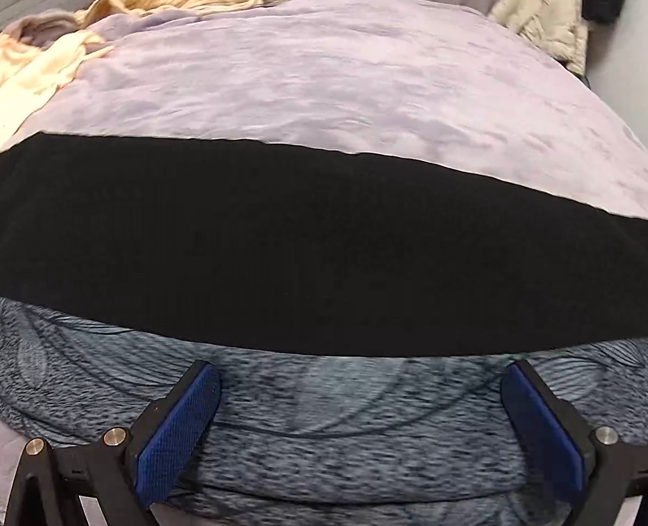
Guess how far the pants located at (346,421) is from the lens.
It's roughly 0.093 meters from the lens.
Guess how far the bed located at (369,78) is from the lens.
It's roughly 0.306 meters from the lens.
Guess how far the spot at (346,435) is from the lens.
It's roughly 0.090 meters from the lens.
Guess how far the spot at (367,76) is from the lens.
It's roughly 0.311 meters from the lens.
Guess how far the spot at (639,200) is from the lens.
It's roughly 0.218 meters from the lens.
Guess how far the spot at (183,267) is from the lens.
It's roughly 0.126 meters from the lens.
